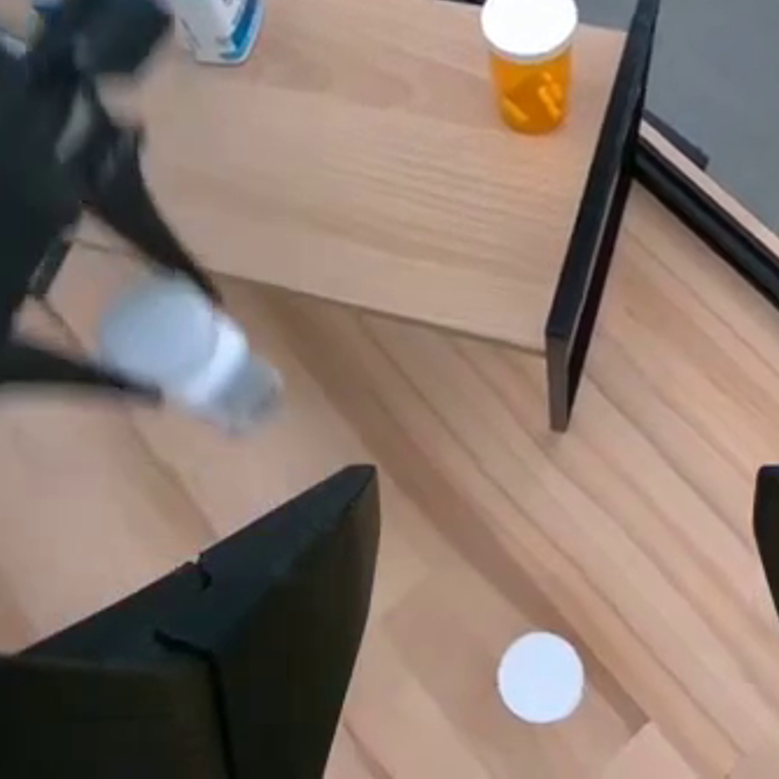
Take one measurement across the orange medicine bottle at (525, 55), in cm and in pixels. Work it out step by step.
Actual span ≈ 3.9 cm
Opposite edges: (490, 55), (572, 55)
Span in pixels = 572 - 490 = 82 px
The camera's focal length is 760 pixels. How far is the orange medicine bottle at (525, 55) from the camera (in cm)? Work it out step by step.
Depth = focal length × actual span / span in pixels = 760 × 3.9 / 82 = 36.1 cm
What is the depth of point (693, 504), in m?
0.483
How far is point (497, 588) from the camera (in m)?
0.473
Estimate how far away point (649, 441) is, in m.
0.498
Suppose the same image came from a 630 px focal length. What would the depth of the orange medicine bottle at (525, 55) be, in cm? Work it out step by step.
Depth = focal length × actual span / span in pixels = 630 × 3.9 / 82 = 30.0 cm
